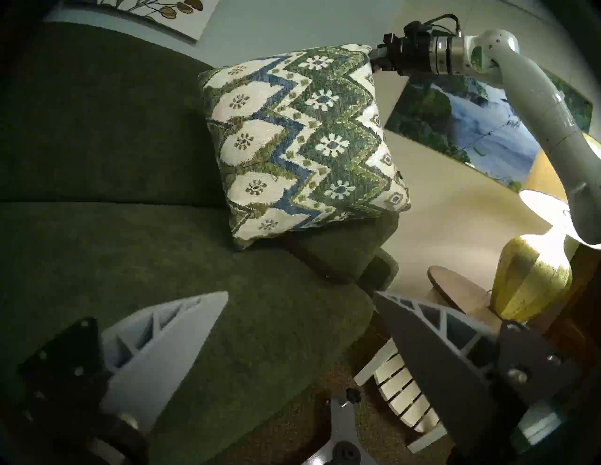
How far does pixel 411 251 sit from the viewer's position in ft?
4.85

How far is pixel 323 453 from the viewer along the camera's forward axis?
1.936 feet

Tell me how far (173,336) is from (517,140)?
1690mm

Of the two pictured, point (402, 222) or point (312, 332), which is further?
point (402, 222)

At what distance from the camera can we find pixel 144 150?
1.739 feet

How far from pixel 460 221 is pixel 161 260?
1.51 m

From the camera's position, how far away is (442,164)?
1.33m

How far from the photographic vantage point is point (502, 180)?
1.12 meters

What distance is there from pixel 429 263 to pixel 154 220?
1.50m

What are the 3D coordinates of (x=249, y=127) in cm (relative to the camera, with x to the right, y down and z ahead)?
(-9.7, -20.7, 42.9)

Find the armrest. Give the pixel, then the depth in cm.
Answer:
(338, 257), 55.9 cm

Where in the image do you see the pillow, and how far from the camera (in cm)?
(303, 139), 43.4 cm

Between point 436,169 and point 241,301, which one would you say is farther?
point 436,169

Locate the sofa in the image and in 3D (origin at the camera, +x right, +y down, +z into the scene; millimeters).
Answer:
(97, 260), at (-339, 45, 333)

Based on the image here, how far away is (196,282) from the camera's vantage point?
401 mm

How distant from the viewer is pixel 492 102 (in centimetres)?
109.7

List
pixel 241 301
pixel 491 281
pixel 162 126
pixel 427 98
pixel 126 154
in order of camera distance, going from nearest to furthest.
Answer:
pixel 241 301, pixel 126 154, pixel 162 126, pixel 491 281, pixel 427 98

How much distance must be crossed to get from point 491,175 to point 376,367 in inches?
47.91

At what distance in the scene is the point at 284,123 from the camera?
428 mm

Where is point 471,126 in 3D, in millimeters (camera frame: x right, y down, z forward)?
(1025, -640, 1196)
